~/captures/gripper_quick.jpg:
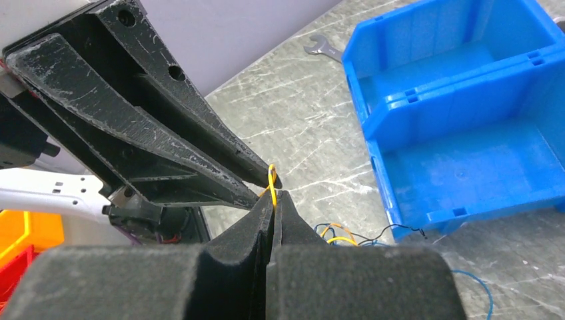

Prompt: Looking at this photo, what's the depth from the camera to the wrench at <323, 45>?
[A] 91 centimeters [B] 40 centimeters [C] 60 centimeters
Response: C

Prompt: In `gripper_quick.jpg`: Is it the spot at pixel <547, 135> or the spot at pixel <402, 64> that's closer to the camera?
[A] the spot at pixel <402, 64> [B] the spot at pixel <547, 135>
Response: B

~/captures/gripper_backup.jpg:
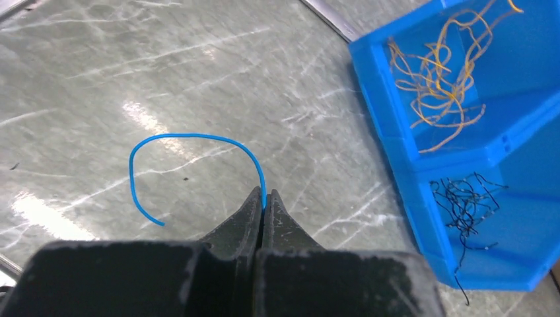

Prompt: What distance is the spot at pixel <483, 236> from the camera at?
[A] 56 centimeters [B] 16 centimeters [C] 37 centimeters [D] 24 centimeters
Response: C

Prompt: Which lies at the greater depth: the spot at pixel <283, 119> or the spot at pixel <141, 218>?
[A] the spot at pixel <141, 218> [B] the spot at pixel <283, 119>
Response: B

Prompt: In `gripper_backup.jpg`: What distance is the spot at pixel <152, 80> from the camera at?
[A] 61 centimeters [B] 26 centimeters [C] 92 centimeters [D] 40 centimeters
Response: B

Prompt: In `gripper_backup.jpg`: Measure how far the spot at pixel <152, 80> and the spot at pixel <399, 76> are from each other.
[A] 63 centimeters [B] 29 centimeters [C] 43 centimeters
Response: B

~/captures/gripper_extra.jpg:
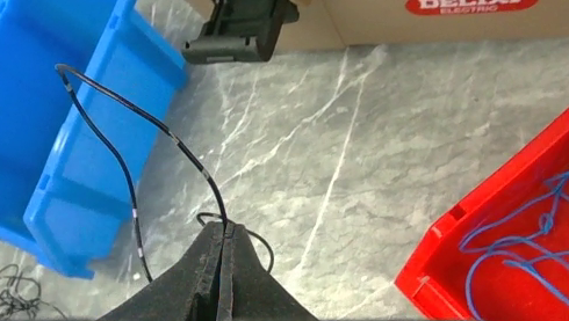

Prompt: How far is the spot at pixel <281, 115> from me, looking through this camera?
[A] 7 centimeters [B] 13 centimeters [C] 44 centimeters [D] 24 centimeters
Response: C

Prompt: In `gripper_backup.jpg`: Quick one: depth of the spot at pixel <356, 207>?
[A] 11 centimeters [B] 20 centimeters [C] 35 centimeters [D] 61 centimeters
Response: C

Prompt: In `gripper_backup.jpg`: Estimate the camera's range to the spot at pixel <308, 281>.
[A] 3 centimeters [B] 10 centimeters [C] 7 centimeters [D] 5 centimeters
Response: A

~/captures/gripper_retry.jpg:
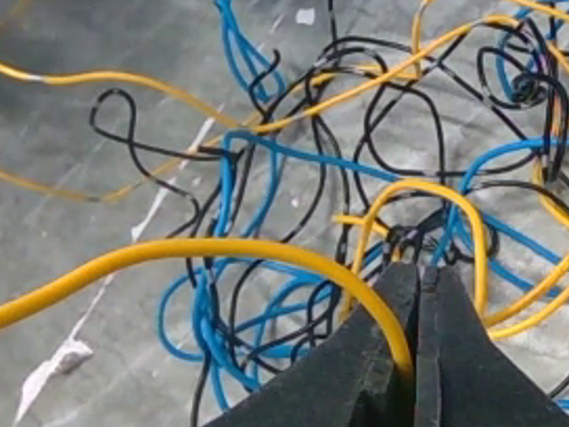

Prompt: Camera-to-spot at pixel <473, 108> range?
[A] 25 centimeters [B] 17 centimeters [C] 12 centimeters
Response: A

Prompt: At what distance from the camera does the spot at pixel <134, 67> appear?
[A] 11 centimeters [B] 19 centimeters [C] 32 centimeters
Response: C

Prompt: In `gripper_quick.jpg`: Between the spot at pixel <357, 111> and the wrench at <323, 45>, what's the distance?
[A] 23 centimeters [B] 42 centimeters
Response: A

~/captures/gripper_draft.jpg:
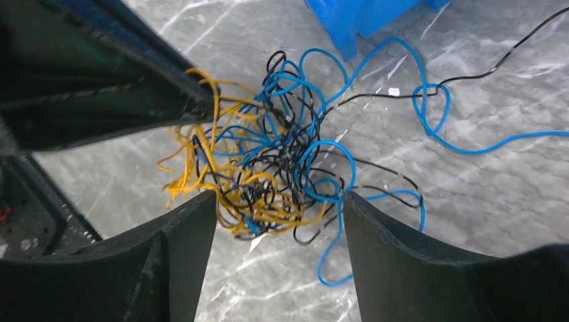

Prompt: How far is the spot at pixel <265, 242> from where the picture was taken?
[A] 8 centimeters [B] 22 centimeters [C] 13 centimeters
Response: B

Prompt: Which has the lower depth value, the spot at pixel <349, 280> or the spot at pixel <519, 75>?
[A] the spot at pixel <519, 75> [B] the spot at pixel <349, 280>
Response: A

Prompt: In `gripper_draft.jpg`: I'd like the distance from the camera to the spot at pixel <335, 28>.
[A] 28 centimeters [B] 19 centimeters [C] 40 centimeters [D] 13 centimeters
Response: D

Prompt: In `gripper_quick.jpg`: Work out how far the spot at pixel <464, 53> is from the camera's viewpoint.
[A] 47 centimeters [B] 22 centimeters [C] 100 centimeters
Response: A

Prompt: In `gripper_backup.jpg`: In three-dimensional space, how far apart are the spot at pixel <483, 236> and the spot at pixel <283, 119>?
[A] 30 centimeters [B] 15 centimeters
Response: A

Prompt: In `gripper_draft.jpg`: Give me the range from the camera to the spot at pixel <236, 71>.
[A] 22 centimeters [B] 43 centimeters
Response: A

